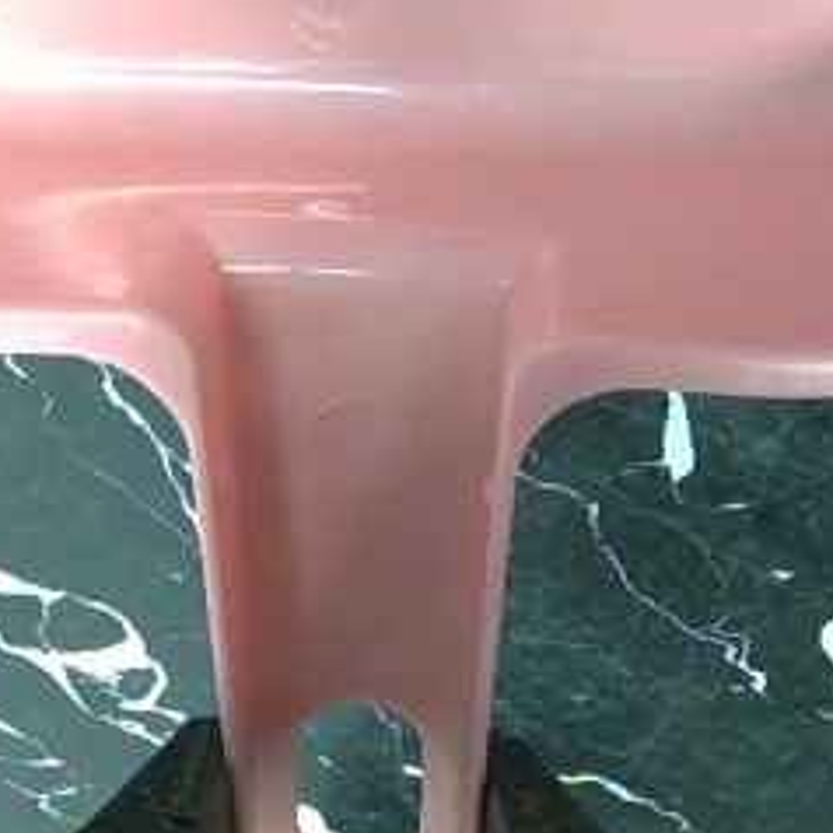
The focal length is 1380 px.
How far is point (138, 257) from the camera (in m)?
0.11
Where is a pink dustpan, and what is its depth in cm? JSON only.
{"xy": [397, 99], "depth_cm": 11.8}
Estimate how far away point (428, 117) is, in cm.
11.8
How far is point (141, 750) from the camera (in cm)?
24.2
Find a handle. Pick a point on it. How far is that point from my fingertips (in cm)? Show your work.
Where the fingertips would meet: at (359, 767), depth ≈ 14.9 cm
Handle: at (351, 376), depth ≈ 11.2 cm
Ahead = object depth - fingertip depth = 11.2 - 14.9 = -3.7 cm
Right of the fingertips ≈ 0.0 cm
Down from the fingertips ≈ -3.6 cm
Straight-line distance = √(ahead² + right² + down²) = √((-3.7)² + 0.0² + (-3.6)²) = 5.2 cm
